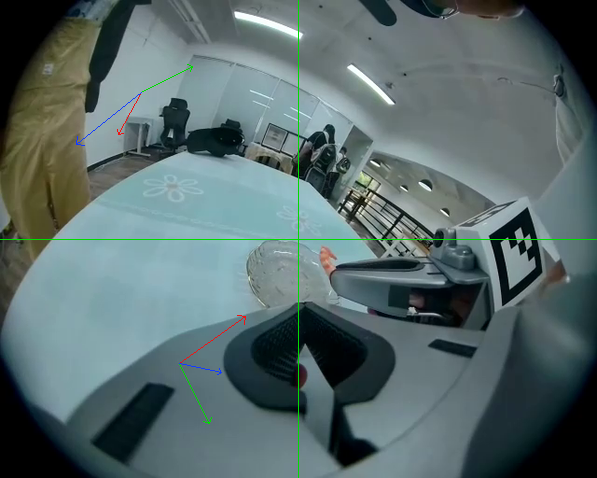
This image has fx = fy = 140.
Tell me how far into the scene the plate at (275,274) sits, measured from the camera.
210 mm.
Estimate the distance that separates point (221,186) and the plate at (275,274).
338 mm.
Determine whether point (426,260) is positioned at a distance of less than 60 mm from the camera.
No.
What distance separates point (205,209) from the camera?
267 mm.
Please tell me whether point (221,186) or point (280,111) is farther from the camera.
Point (280,111).
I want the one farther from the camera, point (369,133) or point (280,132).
Point (369,133).
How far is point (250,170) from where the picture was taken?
631 mm.
